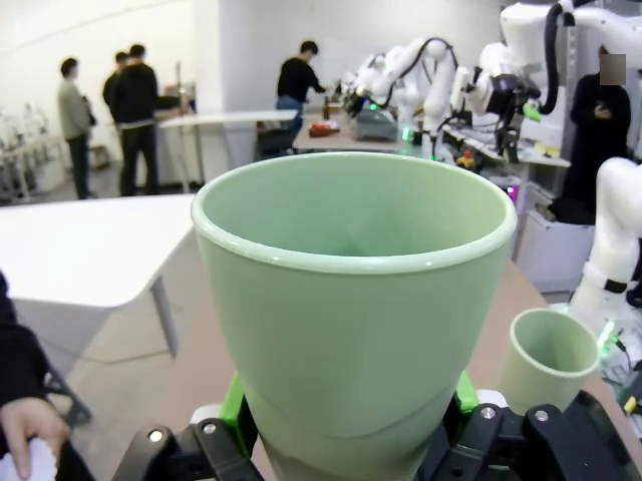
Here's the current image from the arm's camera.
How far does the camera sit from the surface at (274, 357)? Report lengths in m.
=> 0.072 metres
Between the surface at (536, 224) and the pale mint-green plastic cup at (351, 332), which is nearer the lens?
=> The pale mint-green plastic cup at (351, 332)
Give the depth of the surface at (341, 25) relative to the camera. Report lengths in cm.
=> 405.8 centimetres
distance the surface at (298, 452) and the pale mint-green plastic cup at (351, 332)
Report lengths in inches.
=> 2.1 inches
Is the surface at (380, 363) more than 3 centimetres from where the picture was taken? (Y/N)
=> Y
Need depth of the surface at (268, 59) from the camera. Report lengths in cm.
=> 428.8 centimetres
